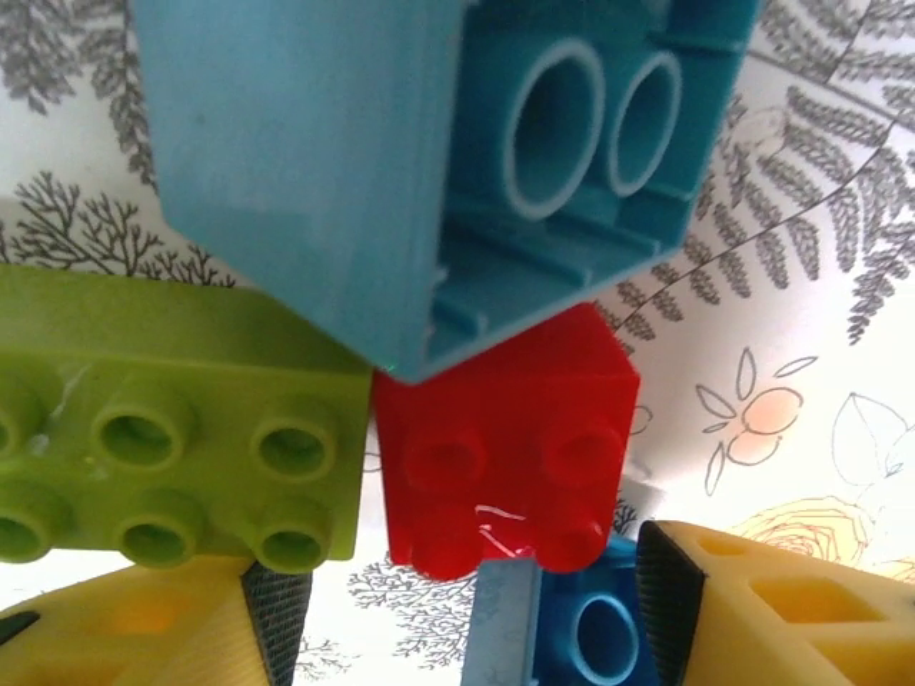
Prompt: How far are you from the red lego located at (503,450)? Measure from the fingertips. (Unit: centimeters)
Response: around 3.4 centimeters

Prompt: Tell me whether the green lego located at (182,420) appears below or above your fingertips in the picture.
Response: above

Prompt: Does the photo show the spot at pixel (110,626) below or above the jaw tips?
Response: below

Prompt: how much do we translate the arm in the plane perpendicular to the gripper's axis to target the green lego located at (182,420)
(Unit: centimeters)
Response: left by 3.2 centimeters, then up by 3.8 centimeters

